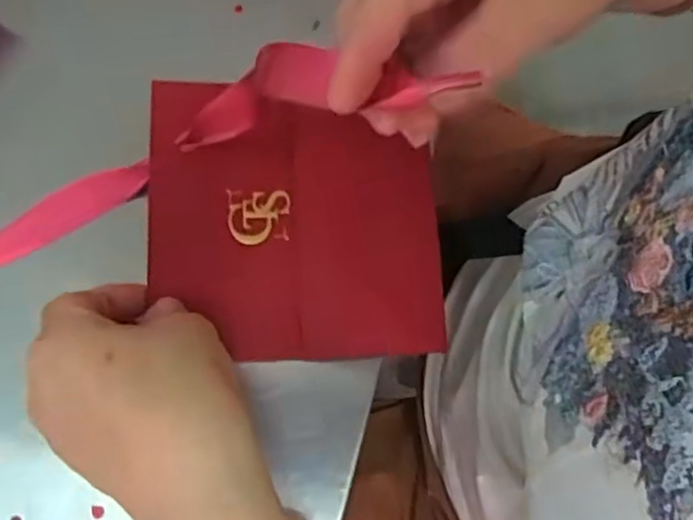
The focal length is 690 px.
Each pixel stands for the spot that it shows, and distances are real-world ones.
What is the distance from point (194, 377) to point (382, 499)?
0.817 feet

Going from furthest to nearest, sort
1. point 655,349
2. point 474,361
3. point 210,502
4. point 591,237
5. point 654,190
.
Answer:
point 474,361 > point 591,237 > point 654,190 > point 655,349 > point 210,502

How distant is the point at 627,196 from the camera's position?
0.304 metres

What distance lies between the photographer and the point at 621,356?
0.262m

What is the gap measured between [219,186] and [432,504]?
0.240m

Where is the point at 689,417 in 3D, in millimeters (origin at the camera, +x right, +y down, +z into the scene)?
(106, 49, 213)

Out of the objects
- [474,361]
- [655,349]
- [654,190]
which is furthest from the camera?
[474,361]

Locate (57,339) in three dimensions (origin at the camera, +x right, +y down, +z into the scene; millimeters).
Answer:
(-103, 28, 247)

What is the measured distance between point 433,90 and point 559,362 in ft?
0.454

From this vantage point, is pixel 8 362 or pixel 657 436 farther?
pixel 8 362

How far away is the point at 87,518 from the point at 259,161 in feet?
0.593

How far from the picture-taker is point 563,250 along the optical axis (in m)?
0.333

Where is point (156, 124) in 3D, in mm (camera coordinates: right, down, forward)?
(-95, -68, 344)

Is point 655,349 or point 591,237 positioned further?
point 591,237

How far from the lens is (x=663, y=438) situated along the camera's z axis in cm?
21.8

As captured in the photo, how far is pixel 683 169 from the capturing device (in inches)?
10.14

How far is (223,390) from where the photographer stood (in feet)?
0.764

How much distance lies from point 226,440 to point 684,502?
0.138 meters

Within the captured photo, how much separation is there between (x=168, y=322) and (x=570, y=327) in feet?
0.560

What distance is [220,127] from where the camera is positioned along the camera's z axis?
32.5 cm

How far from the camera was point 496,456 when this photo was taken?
1.161 ft

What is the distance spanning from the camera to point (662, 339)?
9.68 inches

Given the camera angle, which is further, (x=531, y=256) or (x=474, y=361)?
(x=474, y=361)
